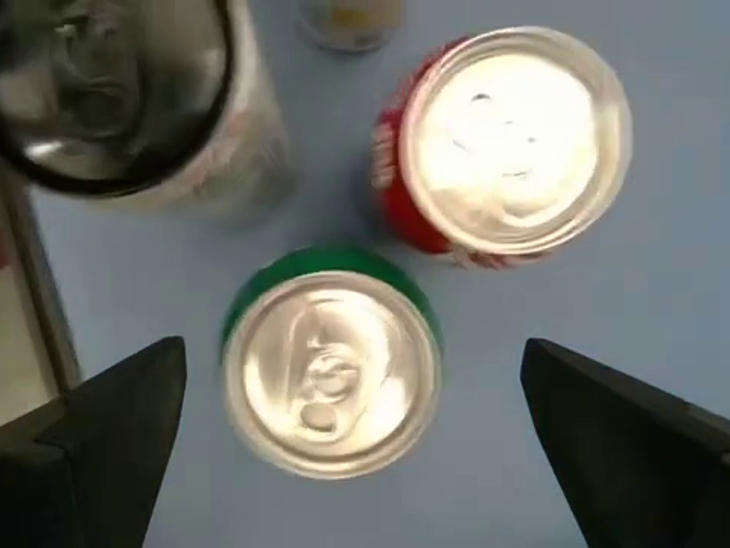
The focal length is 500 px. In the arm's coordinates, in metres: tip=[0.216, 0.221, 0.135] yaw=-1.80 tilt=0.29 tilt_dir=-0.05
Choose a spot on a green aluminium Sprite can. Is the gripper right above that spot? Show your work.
Green aluminium Sprite can: at (332, 341)
Spot straight below the gripper: (360, 349)
Gap right in the picture ≈ -0.007 m
Gap up in the picture ≈ 0.001 m
Picture right, in the arm's axes = (cos(yaw), sin(yaw)) = (cos(-1.80), sin(-1.80)) = (-0.227, -0.974)
Picture up, in the arm's axes = (-sin(yaw), cos(yaw)) = (0.974, -0.227)
Move = gap right × picture right + gap up × picture up = -0.007 × (-0.227, -0.974) + 0.001 × (0.974, -0.227) = (0.003, 0.007) m
Goal = tip + move = (0.216, 0.221) + (0.003, 0.007) = (0.219, 0.228) m
Distance to move = √(0.003² + 0.007²) = 0.008 m
Lined up (within 0.02 m)? 0.008 < 0.02, so yes
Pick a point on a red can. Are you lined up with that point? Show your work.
Red can: at (505, 127)
Spot straight below the gripper: (360, 349)
Gap right in the picture ≈ 0.034 m
Gap up in the picture ≈ 0.053 m
Picture right, in the arm's axes = (cos(yaw), sin(yaw)) = (cos(-1.80), sin(-1.80)) = (-0.227, -0.974)
Picture up, in the arm's axes = (-sin(yaw), cos(yaw)) = (0.974, -0.227)
Move = gap right × picture right + gap up × picture up = 0.034 × (-0.227, -0.974) + 0.053 × (0.974, -0.227) = (0.044, -0.045) m
Goal = tip + move = (0.216, 0.221) + (0.044, -0.045) = (0.260, 0.176) m
Distance to move = √(0.044² + (-0.045)²) = 0.063 m
Lined up (within 0.02 m)? 0.063 ≥ 0.02, so no
